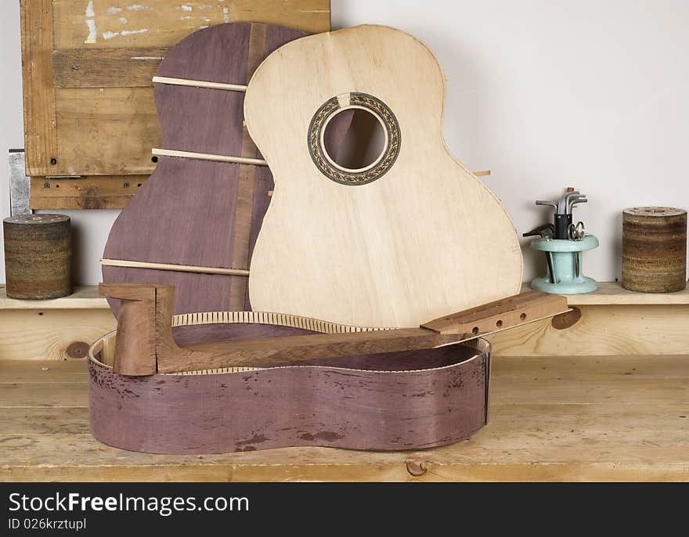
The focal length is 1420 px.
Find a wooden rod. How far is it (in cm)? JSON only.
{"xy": [175, 267], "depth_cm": 191.6}
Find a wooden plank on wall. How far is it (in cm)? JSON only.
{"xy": [84, 191], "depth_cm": 202.9}
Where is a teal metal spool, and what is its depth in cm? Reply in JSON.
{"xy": [565, 265], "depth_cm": 202.4}
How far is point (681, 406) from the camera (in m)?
1.842
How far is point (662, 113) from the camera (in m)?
2.060
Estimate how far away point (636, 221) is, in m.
2.005
